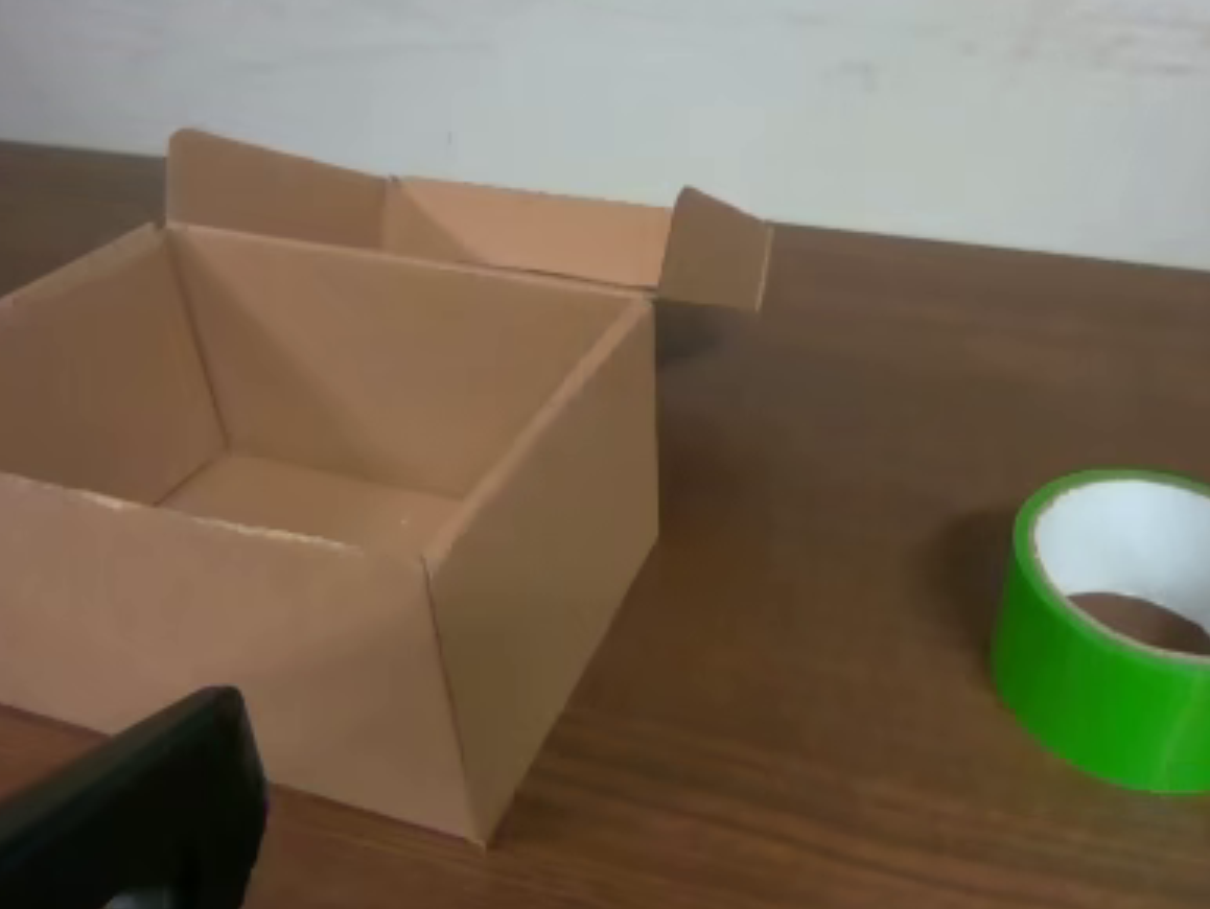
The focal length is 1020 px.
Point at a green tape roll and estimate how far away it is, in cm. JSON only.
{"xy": [1136, 709], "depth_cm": 27.7}
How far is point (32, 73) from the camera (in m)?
0.707
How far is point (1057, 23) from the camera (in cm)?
55.2
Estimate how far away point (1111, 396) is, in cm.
47.4
